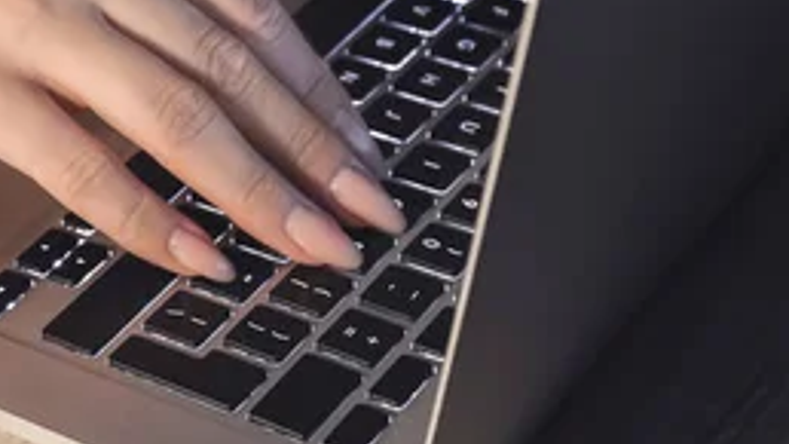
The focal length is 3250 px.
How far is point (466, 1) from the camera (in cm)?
84.3
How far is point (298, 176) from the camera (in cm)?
75.5
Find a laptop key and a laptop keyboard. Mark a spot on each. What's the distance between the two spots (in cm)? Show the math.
Laptop key: at (191, 372), depth: about 71.9 cm
Laptop keyboard: at (313, 310), depth: about 73.0 cm
Gap across the image: about 3.1 cm
Depth gap = 73.0 - 71.9 = 1.1 cm
Total distance = sqrt(gap across the image^2 + depth gap^2) = sqrt(3.1^2 + 1.1^2) = 3.3 cm
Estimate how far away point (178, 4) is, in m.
0.76
